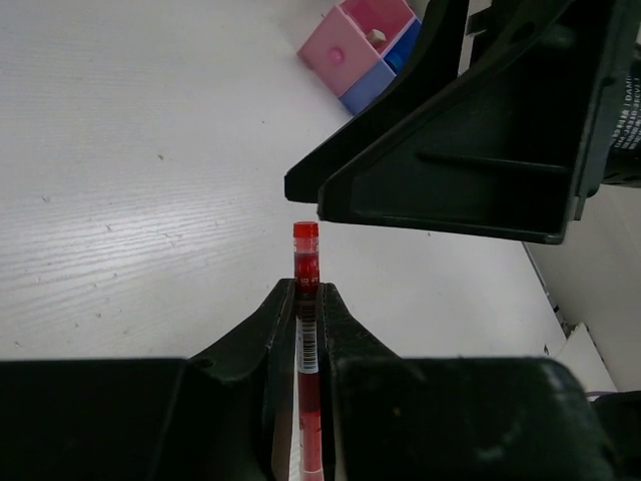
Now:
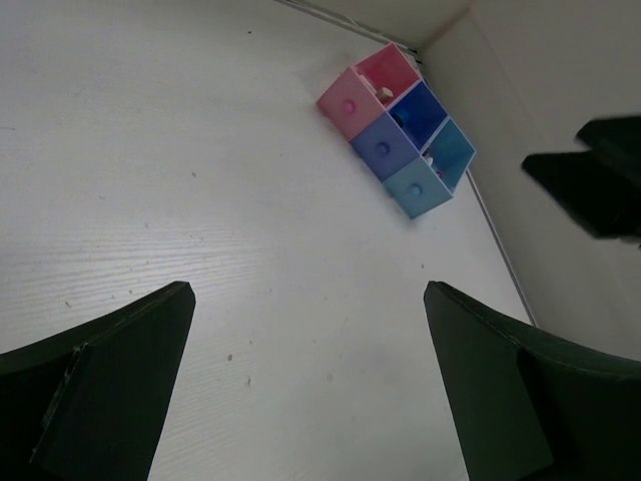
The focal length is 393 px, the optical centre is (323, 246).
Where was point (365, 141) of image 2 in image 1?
[357, 97]
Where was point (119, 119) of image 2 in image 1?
[57, 93]
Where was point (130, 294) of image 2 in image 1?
[99, 314]
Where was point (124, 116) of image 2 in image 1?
[63, 88]
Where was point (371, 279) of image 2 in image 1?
[375, 255]
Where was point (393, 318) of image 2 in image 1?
[401, 296]
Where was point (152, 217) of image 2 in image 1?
[115, 215]
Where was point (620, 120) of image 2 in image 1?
moved
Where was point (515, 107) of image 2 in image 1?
hidden
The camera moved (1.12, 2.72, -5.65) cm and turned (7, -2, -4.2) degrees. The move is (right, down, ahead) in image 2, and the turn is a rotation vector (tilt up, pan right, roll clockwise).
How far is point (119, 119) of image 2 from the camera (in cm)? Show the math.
In image 1: (57, 93)
Lens distortion: small
Without the rotation = (57, 93) rotated by (-7, 2, 4.2) degrees = (96, 132)
Shift in x = 96 - 119 = -23 px
Pixels from centre = 96 - 323 = -227 px
Depth = (focal length × move right - pixels from centre × move ahead) / shift = (393 × 1.12 - (-227) × (-5.65)) / (-23) = (440.16 - 1282.55) / (-23) = -842.39 / (-23) = 36.6 cm
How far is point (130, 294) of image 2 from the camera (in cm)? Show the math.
In image 1: (99, 314)
Lens distortion: small
Without the rotation = (99, 314) rotated by (-7, 2, 4.2) degrees = (105, 346)
Shift in y = 346 - 294 = 52 px
Pixels from centre = 346 - 246 = 100 px
Depth = (focal length × move down - pixels from centre × move ahead) / shift = (393 × 2.72 - 100 × (-5.65)) / 52 = (1068.96 - (-565)) / 52 = 1633.96 / 52 = 31.4 cm
